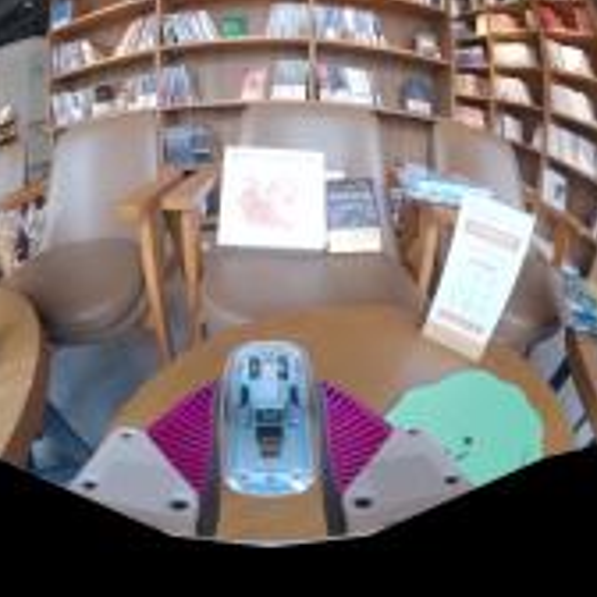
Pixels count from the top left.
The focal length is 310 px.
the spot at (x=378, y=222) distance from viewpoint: 0.860 m.
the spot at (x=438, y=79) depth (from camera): 1.503 m.
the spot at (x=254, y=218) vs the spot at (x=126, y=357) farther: The spot at (x=126, y=357).
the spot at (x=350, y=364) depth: 0.396 m.
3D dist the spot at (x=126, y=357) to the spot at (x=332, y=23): 1.930 m.
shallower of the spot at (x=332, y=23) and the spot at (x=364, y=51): The spot at (x=332, y=23).
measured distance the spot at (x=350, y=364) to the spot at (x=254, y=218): 0.570 m.
